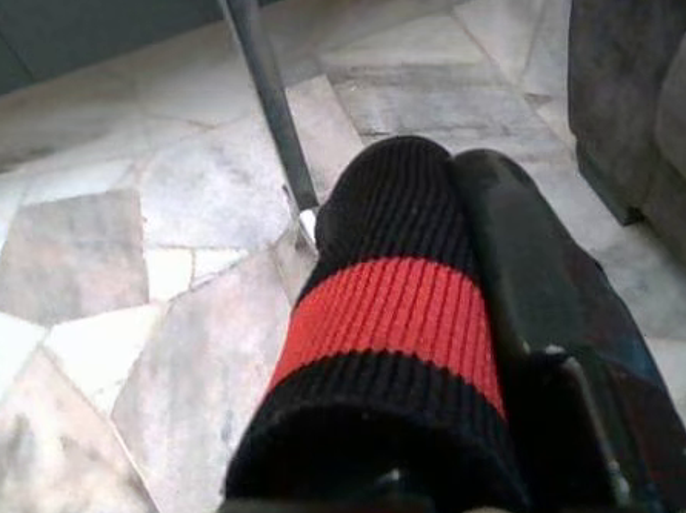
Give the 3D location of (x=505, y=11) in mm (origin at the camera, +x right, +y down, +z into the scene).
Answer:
(314, -473, 1155)

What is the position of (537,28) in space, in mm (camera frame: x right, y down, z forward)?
(363, -425, 1115)

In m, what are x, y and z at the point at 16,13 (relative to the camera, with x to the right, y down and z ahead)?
(-0.462, -0.344, 0.851)

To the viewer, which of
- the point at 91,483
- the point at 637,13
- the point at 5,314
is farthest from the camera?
the point at 5,314

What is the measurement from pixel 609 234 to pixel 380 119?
1.379ft

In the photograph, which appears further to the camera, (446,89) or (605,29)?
(446,89)

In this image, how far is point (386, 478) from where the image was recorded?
75 mm

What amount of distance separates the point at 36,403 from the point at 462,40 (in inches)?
36.51

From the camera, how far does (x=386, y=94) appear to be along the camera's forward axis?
3.584 ft

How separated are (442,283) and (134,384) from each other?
0.881 meters

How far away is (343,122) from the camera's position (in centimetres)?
107.3

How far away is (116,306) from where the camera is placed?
0.951 meters

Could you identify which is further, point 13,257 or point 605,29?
point 13,257

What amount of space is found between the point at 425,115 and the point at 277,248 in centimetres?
34.4

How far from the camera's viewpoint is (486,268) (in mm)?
68

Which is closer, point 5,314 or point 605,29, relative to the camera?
point 605,29

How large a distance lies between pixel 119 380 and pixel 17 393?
15.4 cm

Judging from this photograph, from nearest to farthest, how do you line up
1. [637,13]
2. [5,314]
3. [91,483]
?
[637,13] → [91,483] → [5,314]

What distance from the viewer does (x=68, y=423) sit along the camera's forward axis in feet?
2.836

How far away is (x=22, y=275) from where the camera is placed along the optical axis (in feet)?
3.337

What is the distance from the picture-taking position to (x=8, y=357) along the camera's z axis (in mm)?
938

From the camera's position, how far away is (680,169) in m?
0.591
